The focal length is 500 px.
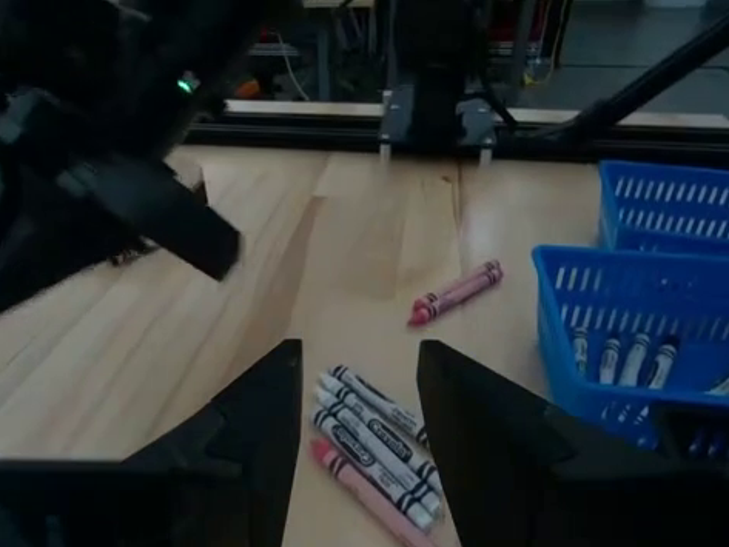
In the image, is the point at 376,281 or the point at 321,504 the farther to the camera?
the point at 376,281

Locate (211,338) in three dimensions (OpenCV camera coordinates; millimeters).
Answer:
(-98, 41, 313)

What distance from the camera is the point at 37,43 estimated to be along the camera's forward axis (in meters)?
0.166

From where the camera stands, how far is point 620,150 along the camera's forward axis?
1.778ft

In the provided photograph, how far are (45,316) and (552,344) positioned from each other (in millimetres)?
323

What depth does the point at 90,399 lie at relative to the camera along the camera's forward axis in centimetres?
26.6

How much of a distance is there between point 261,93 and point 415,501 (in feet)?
7.152

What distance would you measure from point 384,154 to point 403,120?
0.142 feet

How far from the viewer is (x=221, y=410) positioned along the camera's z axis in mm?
70

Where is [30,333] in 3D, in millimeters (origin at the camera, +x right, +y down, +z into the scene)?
(-221, 40, 310)

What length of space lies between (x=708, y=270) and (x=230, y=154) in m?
0.464

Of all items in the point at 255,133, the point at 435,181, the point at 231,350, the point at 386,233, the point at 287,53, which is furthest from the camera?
the point at 287,53

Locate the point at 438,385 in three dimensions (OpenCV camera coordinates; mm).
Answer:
(13, 21, 94)

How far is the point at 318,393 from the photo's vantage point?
0.271 metres

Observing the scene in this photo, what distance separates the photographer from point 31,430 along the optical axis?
0.811ft

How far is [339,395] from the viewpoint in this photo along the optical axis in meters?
0.270

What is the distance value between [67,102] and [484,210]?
0.353m

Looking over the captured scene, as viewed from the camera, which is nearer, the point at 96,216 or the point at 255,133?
the point at 96,216

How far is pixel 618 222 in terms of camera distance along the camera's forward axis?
326 mm

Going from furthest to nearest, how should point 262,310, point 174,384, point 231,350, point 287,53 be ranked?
point 287,53 → point 262,310 → point 231,350 → point 174,384

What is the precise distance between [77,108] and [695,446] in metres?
0.283

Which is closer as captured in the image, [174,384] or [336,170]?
[174,384]

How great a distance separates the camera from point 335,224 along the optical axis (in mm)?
439
